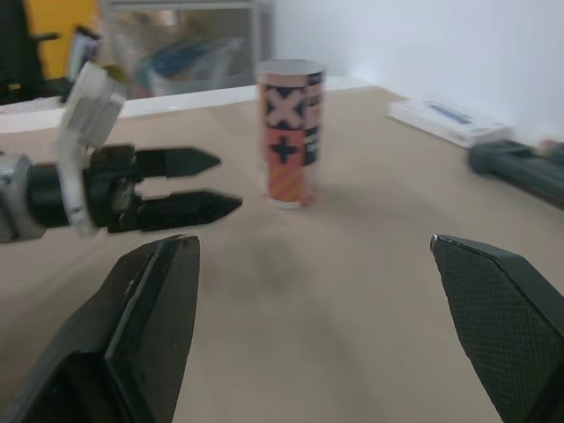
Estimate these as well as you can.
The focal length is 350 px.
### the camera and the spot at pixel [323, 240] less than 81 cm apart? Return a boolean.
true

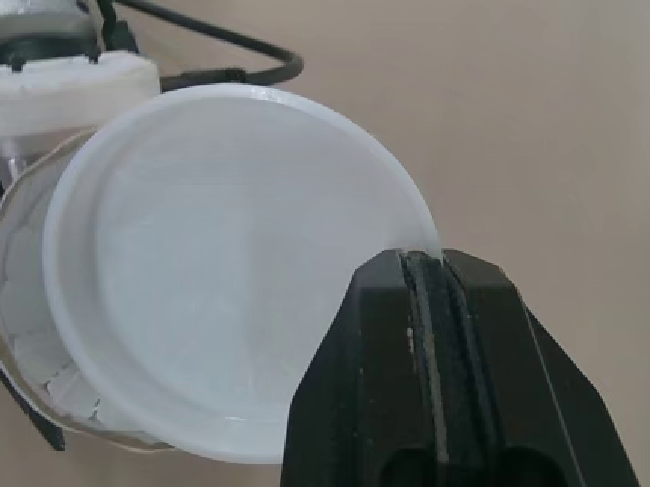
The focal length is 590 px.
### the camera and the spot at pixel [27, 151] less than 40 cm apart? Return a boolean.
true

